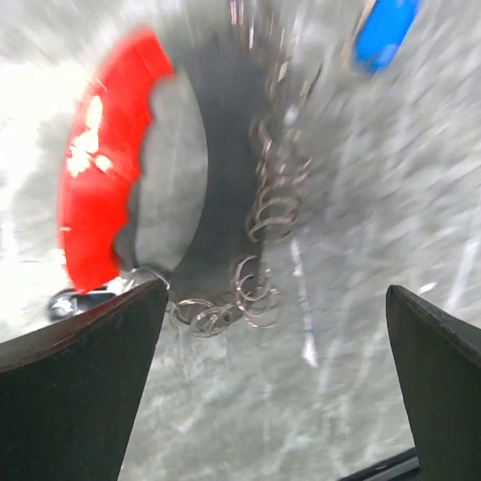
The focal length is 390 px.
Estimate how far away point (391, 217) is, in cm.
23.3
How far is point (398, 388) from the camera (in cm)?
27.6
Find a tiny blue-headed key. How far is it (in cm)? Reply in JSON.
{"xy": [383, 32], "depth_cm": 19.3}
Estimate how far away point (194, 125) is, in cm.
18.4
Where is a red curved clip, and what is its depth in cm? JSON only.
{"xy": [102, 169], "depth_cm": 17.1}
